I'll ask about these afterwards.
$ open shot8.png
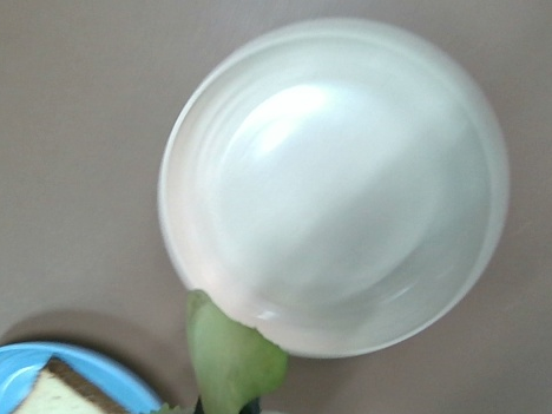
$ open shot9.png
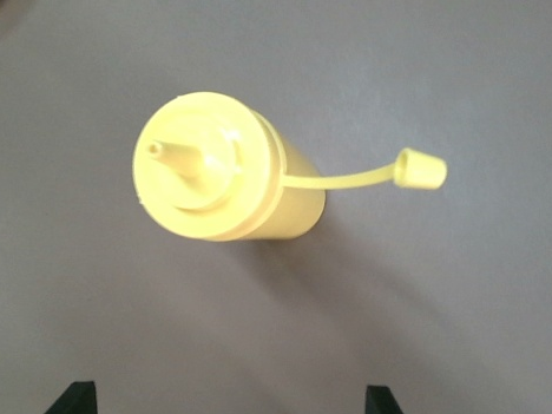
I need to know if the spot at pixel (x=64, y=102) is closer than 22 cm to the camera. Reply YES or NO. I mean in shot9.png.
NO

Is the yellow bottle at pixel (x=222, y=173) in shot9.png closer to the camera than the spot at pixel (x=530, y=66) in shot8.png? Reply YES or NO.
YES

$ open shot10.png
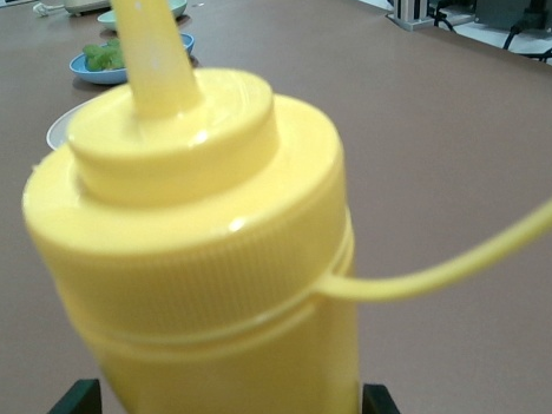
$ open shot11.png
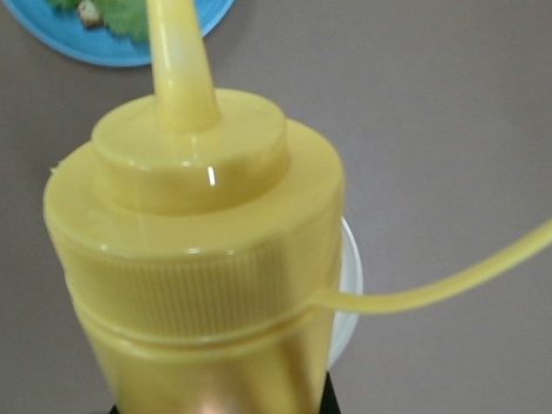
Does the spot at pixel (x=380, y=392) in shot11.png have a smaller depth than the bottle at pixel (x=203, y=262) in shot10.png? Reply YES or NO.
NO

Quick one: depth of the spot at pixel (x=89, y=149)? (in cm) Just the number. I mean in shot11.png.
9.3

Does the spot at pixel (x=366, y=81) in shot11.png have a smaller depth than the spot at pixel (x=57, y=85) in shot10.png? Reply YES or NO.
YES

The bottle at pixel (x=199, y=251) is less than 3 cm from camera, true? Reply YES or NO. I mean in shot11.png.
NO

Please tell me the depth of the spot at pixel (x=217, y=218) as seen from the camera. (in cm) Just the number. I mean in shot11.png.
7.4

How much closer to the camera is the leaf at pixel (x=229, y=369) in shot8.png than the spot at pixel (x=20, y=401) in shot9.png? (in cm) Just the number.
25.3

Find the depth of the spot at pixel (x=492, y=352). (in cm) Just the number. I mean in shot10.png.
22.6

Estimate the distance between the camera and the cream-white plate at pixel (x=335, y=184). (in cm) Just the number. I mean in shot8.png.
28.7

